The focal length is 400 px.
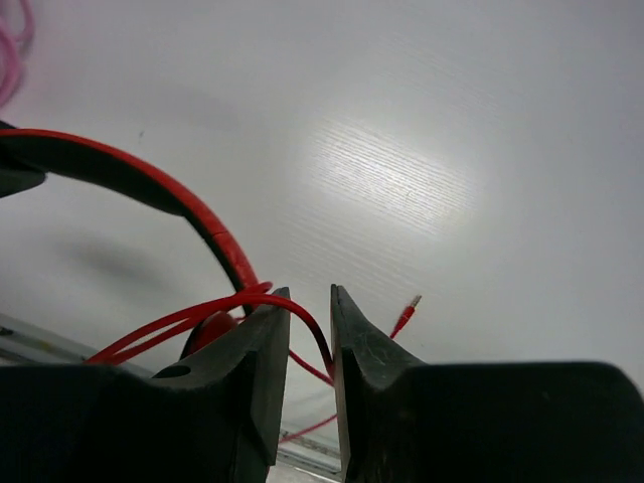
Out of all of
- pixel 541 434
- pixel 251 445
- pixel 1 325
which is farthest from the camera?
pixel 1 325

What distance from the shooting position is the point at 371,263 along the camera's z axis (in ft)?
1.217

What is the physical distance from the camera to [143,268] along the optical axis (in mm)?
347

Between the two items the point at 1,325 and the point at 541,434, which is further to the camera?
the point at 1,325

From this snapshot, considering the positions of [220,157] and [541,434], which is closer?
[541,434]

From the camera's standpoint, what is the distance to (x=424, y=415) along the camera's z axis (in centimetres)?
3.4

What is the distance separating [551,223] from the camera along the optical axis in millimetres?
393

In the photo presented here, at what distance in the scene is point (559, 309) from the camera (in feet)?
1.287

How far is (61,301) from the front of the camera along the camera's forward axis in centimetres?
33.9

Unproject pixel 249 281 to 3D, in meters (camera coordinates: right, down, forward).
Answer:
(-0.030, 0.015, 0.159)

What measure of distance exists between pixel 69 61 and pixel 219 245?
0.305 metres

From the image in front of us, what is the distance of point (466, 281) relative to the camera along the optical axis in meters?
0.381

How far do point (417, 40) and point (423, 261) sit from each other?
212 millimetres

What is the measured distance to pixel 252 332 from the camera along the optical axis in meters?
0.098

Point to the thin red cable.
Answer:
(201, 307)

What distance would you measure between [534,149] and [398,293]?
19.9 centimetres

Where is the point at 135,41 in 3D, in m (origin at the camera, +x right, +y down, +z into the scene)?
(-0.168, -0.180, 0.349)

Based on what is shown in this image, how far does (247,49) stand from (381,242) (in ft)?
0.707
